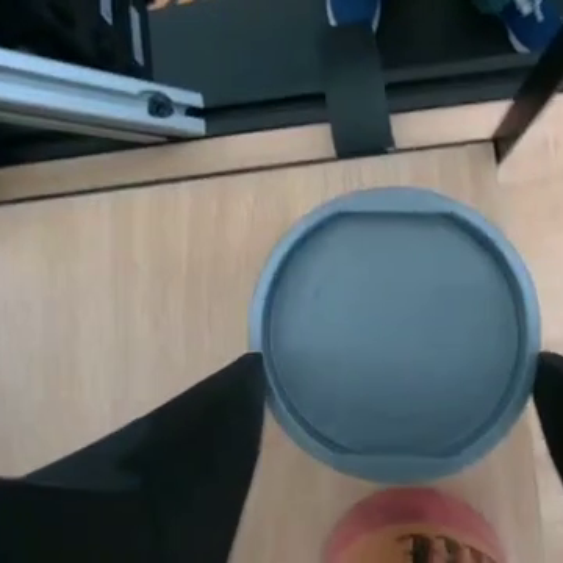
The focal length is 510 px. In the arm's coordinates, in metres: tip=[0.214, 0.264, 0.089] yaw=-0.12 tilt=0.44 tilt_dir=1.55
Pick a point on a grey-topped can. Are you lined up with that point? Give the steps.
Grey-topped can: pixel (394, 332)
Spot straight below the gripper: (407, 371)
Error right in the picture ≈ -0.003 m
Error up in the picture ≈ 0.009 m
Picture right, in the arm's axes = (cos(yaw), sin(yaw)) = (cos(-0.12), sin(-0.12)) = (0.993, -0.120)
Picture up, in the arm's axes = (-sin(yaw), cos(yaw)) = (0.120, 0.993)
Move = error right · picture right + error up · picture up = -0.003 · (0.993, -0.120) + 0.009 · (0.120, 0.993) = (-0.002, 0.009) m
Goal = tip + move = (0.214, 0.264) + (-0.002, 0.009) = (0.212, 0.273) m
Length of the move = √((-0.002)² + 0.009²) = 0.009 m
Lined up (within 0.02 m)? 0.009 < 0.02, so yes
